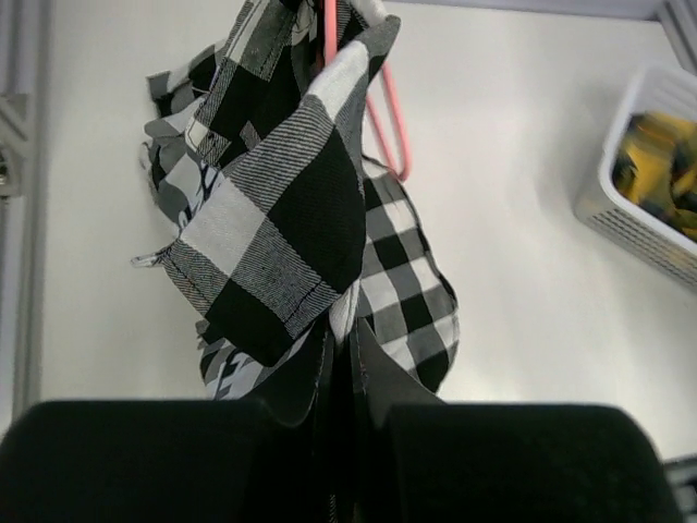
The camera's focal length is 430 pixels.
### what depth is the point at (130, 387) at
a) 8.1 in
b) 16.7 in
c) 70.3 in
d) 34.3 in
b

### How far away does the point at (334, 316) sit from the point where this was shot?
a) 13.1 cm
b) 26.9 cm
a

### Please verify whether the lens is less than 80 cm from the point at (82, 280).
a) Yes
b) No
a

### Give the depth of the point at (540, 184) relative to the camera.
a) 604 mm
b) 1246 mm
a

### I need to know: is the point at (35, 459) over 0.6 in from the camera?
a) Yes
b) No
a

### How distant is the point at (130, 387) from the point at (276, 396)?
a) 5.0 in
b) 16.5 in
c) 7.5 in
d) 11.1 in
b

